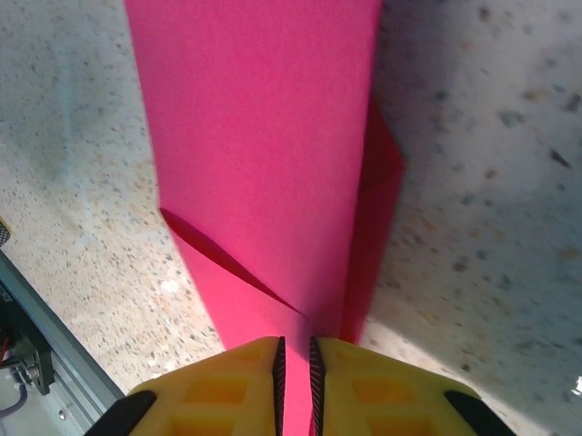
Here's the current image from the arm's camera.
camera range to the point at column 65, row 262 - 0.248 m
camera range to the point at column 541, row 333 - 0.078 m
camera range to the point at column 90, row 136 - 0.180 m
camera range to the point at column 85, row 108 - 0.175 m
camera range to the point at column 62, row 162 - 0.208 m
